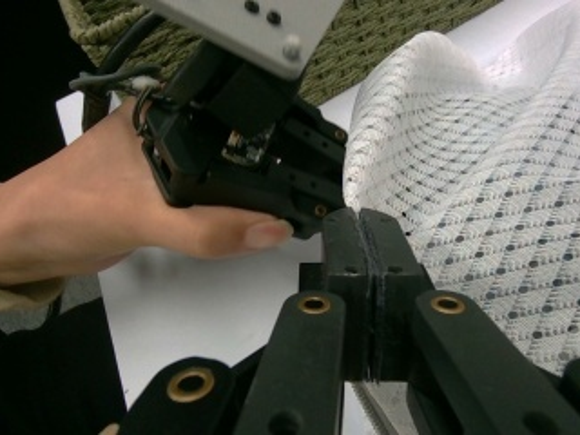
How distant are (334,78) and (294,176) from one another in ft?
0.62

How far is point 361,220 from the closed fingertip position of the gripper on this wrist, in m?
0.006

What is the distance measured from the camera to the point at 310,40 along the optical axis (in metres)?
0.11

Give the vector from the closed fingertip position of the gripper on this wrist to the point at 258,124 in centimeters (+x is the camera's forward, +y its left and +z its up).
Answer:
(3.0, 2.9, 4.0)

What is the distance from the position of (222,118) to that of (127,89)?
53 mm

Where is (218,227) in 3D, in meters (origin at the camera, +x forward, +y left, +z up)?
(0.160, 0.028, -0.004)

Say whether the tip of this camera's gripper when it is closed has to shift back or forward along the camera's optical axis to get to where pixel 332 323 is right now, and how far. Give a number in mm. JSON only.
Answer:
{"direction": "back", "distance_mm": 46}

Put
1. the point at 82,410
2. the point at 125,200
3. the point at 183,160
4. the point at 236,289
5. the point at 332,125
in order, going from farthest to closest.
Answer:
the point at 82,410
the point at 236,289
the point at 332,125
the point at 125,200
the point at 183,160

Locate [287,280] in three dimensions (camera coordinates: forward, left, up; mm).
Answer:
(232, 1, -37)

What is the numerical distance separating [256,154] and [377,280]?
0.09m

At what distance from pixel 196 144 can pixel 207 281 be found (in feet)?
0.39

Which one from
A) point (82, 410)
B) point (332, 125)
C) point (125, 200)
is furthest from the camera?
point (82, 410)

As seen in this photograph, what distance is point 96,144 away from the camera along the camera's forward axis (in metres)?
0.18

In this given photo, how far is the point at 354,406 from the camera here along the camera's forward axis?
17.7 centimetres

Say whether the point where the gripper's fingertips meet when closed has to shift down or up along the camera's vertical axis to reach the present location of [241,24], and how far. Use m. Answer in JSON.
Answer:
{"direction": "up", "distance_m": 0.058}

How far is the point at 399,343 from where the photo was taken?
77 millimetres

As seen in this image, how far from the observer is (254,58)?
108 millimetres

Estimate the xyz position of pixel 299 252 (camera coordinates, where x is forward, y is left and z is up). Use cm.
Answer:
(24.2, -0.6, -2.2)

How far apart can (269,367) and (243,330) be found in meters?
0.17

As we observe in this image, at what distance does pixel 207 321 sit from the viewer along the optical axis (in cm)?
23.1

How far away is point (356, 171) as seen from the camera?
0.493ft

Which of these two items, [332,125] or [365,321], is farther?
[332,125]

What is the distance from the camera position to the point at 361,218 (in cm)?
11.2

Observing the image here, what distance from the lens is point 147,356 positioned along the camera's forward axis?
0.23 metres

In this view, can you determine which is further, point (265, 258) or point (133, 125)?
point (265, 258)

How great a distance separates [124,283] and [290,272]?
116 millimetres

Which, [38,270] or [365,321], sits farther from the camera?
[38,270]
